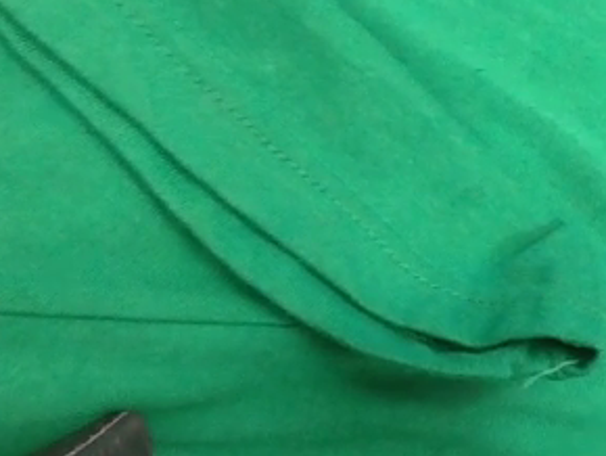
Q1. How much deeper does pixel (9, 28) sit in the image than pixel (97, 434)?
(A) 0.013 m
(B) 0.059 m
(C) 0.028 m
A1. C

Q2. Depth reading at pixel (176, 431)?
(A) 0.281 m
(B) 0.156 m
A2. B

Q3. Tell me if pixel (423, 34) is nearer to the camera than 0.1 m.
(A) Yes
(B) No
A3. B

Q4. Using depth, how far is pixel (423, 34) from pixel (97, 434)?
(A) 0.179 m
(B) 0.115 m
A4. B

Q5. distance from camera to pixel (347, 40)?
(A) 0.186 m
(B) 0.096 m
A5. A

Q6. So how far away from us is pixel (103, 153) in this picture?
(A) 0.258 m
(B) 0.163 m
A6. B

Q7. Estimate the real-world distance between pixel (347, 40) and pixel (103, 153).
(A) 0.060 m
(B) 0.015 m
(C) 0.030 m
A7. A

Q8. Checking: how far is pixel (260, 147) from my camera right now?
(A) 0.051 m
(B) 0.094 m
(C) 0.173 m
A8. C

